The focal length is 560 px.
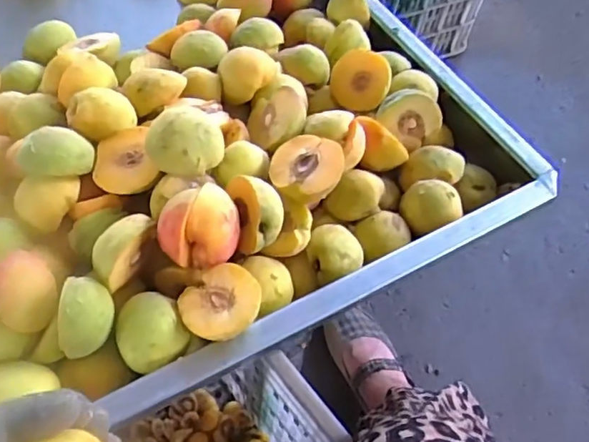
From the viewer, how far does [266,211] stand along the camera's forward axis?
0.43m

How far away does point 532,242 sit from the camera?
3.709 feet

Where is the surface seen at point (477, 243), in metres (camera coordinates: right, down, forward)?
(0.342, 0.042, 1.078)

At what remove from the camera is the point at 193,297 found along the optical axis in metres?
0.41

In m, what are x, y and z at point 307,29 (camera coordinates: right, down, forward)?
(0.014, -0.219, 0.648)

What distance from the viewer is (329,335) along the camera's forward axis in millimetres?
922

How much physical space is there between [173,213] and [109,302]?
0.263 ft

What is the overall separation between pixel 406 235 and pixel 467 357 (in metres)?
0.51

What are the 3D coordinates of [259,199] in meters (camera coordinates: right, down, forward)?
(-0.027, -0.016, 0.427)

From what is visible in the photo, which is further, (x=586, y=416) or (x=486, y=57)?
(x=486, y=57)

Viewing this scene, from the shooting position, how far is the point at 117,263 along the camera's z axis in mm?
406

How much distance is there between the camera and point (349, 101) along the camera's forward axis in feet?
1.96

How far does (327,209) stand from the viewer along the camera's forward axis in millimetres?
519

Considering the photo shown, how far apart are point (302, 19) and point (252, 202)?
0.33 metres

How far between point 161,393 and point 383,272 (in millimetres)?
195

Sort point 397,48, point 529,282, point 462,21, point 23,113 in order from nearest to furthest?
point 23,113
point 397,48
point 529,282
point 462,21

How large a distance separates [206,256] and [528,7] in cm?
156.9

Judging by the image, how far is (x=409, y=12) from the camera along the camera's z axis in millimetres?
1230

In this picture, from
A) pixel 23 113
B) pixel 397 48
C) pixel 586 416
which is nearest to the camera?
pixel 23 113

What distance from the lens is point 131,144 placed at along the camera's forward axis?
18.53 inches

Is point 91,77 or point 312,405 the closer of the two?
point 91,77

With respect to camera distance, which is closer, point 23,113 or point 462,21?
point 23,113

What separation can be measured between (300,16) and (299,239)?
0.34 m
